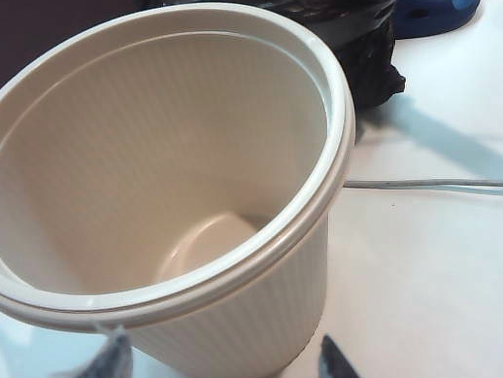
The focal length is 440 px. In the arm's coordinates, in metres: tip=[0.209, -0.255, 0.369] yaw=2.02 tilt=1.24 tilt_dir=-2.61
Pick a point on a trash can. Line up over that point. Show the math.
Trash can: at (141, 183)
Where the gripper would land: below the image
Gap right in the image: about -0.160 m
Gap up in the image: about 0.238 m
Image right, in the arm's axes = (cos(yaw), sin(yaw)) = (cos(2.02), sin(2.02)) = (-0.434, 0.901)
Image up, in the arm's axes = (-sin(yaw), cos(yaw)) = (-0.901, -0.434)
Move = gap right * image right + gap up * image up = -0.160 * (-0.434, 0.901) + 0.238 * (-0.901, -0.434) = (-0.145, -0.247) m
Target = tip + move = (0.209, -0.255) + (-0.145, -0.247) = (0.064, -0.502) m
Distance to move = sqrt((-0.145)^2 + (-0.247)^2) = 0.286 m
Lined up before the move (within 0.02 m)? 0.286 >= 0.02, so no
